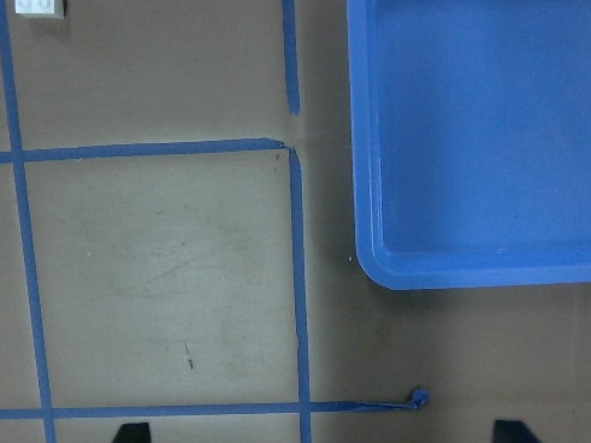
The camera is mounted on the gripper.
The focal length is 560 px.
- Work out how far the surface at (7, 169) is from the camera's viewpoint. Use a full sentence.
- The range from the camera to the surface at (7, 169) is 48.4 centimeters.
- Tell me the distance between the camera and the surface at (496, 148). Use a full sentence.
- The estimated depth of the surface at (496, 148) from the camera is 47.0 centimeters.
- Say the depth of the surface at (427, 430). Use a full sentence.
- The surface at (427, 430) appears at a camera distance of 51.1 centimeters.
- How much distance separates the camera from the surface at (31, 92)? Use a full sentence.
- Relative to the camera, the surface at (31, 92) sits at a depth of 47.5 centimeters.
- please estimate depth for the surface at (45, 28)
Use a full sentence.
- The z-distance from the camera to the surface at (45, 28) is 46.7 centimeters.
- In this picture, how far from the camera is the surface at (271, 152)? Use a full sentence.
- The surface at (271, 152) appears at a camera distance of 47.7 centimeters.
